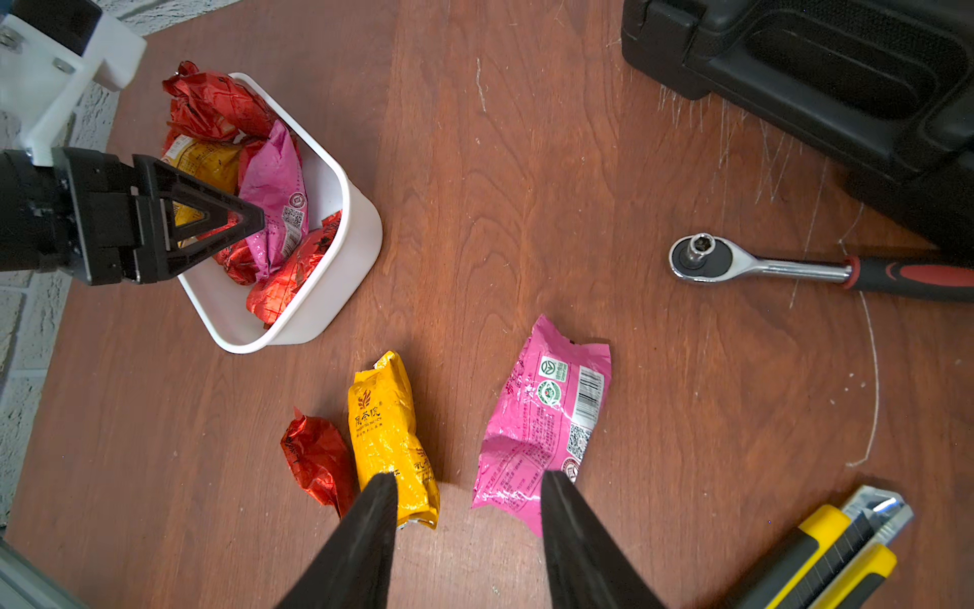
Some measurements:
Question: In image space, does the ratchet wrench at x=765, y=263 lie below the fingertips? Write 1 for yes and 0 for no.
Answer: 0

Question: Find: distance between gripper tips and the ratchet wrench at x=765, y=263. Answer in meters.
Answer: About 0.203 meters

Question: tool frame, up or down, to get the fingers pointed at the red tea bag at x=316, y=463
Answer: Down

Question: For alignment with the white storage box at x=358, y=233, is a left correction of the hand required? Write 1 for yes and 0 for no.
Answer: 1

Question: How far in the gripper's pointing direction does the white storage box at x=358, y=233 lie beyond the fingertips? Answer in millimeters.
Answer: About 190 millimeters

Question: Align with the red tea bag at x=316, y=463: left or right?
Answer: Left

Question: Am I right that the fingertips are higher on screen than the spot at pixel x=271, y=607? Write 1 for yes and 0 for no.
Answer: 1

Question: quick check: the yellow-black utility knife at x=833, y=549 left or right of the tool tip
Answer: Right

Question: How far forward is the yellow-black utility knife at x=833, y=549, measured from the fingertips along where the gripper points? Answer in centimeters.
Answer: About 3.6 centimeters

